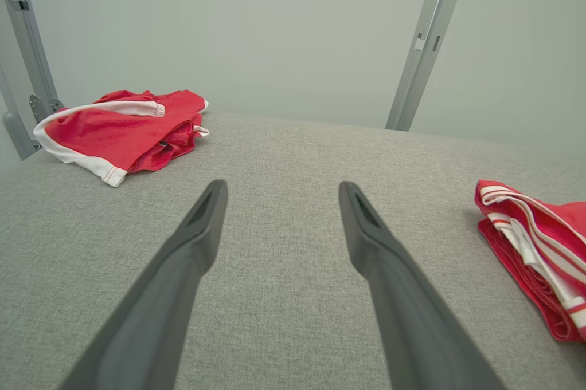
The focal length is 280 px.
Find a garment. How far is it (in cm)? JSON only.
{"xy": [119, 136], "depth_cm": 33.5}
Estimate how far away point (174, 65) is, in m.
0.749
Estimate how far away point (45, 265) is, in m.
0.210
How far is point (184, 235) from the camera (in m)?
0.080
